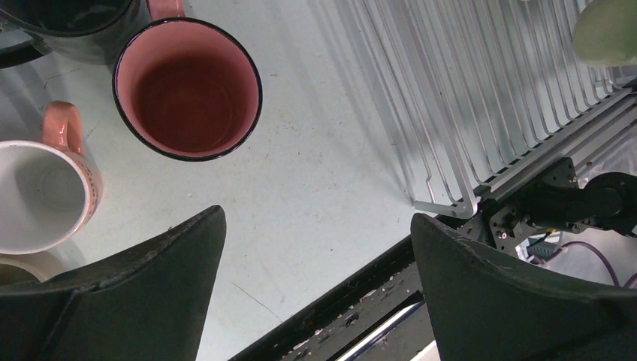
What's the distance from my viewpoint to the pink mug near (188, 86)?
around 30.0cm
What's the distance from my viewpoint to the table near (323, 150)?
around 35.9cm
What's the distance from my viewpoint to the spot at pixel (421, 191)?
around 41.6cm
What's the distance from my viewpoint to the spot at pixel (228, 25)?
around 31.2cm
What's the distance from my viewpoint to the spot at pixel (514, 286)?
around 7.0cm
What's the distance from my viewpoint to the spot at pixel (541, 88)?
around 48.5cm
